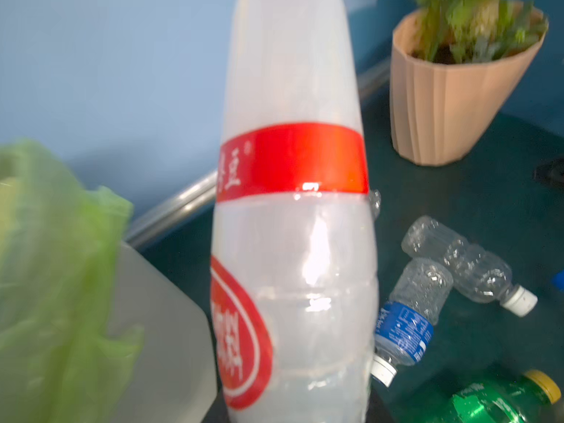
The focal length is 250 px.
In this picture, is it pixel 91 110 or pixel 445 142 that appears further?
pixel 445 142

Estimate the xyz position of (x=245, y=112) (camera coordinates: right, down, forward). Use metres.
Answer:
(-0.010, -0.024, 0.068)

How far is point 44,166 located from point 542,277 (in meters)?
0.57

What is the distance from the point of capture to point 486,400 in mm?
228

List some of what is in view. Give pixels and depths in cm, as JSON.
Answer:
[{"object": "green-bagged bin", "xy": [33, 237], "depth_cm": 14.3}]

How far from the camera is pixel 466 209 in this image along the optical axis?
1.348 ft

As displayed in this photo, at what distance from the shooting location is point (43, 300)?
0.423 feet

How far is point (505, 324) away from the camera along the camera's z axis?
0.30 metres

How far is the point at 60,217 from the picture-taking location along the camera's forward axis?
169mm

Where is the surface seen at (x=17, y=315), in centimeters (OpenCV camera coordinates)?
(-12.2, 4.5, 11.4)

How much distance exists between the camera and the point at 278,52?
6.9 centimetres

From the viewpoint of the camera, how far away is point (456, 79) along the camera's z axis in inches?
12.87

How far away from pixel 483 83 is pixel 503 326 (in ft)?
0.97

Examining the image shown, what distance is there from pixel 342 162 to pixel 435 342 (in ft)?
1.17

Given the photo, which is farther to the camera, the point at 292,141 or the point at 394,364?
the point at 394,364

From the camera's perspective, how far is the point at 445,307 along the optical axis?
33.0 cm

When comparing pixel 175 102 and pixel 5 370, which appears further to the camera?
pixel 175 102

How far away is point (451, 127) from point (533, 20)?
14.9cm
